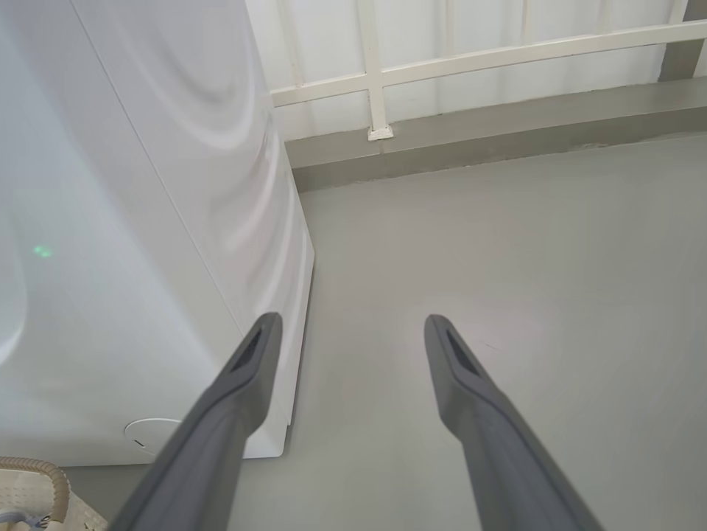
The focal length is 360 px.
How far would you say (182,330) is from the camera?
0.843 feet

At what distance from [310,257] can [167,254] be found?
0.42m

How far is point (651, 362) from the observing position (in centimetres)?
42.8

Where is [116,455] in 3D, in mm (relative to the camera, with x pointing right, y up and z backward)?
(-265, -213, -394)

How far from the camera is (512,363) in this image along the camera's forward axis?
1.516 feet

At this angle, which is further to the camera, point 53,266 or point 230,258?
point 230,258

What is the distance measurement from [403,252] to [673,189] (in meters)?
0.51

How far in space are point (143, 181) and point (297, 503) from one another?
1.126 ft

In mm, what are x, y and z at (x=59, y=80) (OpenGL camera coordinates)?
(-141, 88, -164)

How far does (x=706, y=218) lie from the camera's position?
597 mm

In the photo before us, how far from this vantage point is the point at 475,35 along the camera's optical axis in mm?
832

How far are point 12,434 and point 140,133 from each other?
0.39m

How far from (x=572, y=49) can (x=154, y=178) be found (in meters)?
0.96

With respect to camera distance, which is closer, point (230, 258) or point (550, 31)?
point (230, 258)

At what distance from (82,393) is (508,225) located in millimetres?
672

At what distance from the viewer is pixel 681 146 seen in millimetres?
785

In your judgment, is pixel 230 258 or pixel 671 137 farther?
pixel 671 137

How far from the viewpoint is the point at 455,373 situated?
0.09 m

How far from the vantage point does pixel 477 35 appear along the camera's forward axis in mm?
832

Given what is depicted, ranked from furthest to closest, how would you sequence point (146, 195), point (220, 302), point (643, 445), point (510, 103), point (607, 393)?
point (510, 103) → point (607, 393) → point (643, 445) → point (220, 302) → point (146, 195)

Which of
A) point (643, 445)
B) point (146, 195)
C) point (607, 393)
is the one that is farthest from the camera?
point (607, 393)

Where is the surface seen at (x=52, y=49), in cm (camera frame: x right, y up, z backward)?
(-14.2, 10.2, -16.1)

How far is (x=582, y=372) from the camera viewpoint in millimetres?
436
